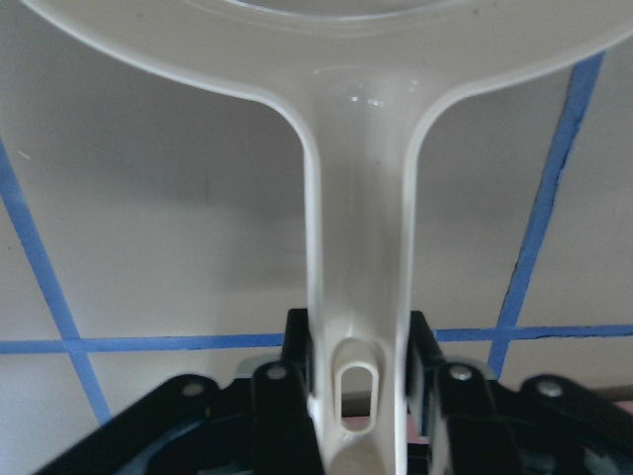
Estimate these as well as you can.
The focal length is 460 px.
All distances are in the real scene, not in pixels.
dist the spot at column 152, row 232 to the spot at column 398, row 288:
4.6 in
dist the spot at column 162, row 207 to the spot at column 587, row 341:
9.1 in
dist the spot at column 224, row 355 to the spot at column 577, row 396:
7.1 in
the spot at column 587, row 341 depth (from camera):
9.8 in
